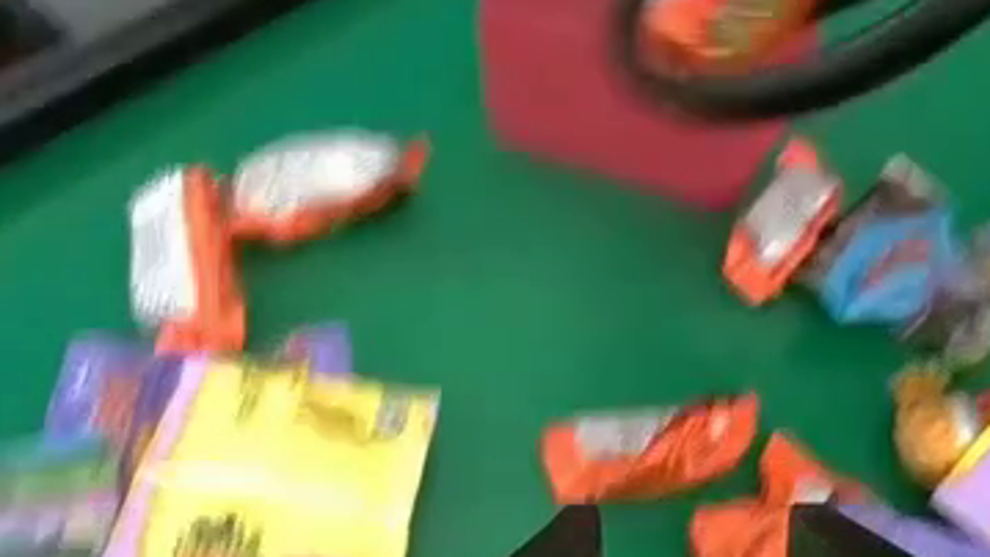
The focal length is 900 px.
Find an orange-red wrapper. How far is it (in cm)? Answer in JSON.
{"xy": [632, 453], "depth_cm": 28.6}
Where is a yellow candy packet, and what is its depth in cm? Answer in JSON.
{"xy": [277, 481], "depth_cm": 25.8}
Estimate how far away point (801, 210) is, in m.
0.349
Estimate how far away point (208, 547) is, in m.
0.246
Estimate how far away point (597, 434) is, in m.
0.292
